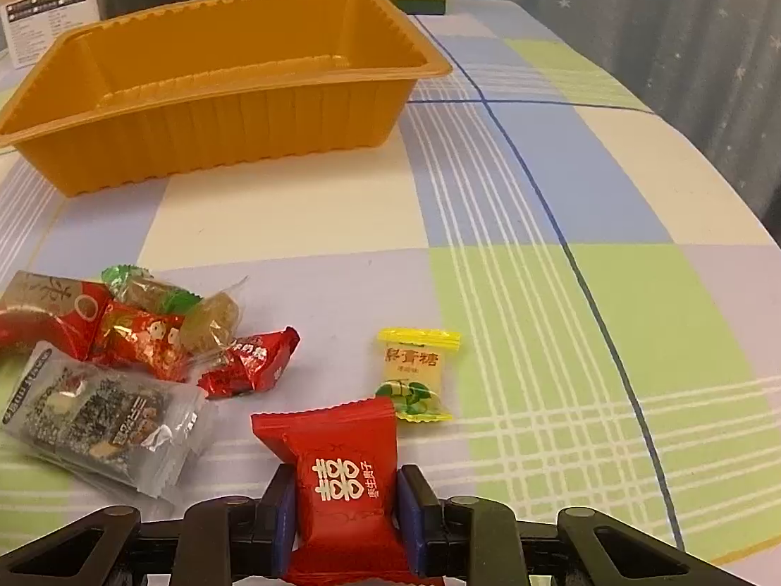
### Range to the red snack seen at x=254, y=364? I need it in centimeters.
I'd estimate 18.3 cm.

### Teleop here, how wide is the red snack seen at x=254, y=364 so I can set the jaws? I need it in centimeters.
Best guess: 2.0 cm.

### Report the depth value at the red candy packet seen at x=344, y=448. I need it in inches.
5.4 in, roughly.

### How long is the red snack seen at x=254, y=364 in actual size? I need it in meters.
I make the red snack seen at x=254, y=364 about 0.034 m.

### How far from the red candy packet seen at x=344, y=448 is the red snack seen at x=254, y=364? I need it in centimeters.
~5.9 cm

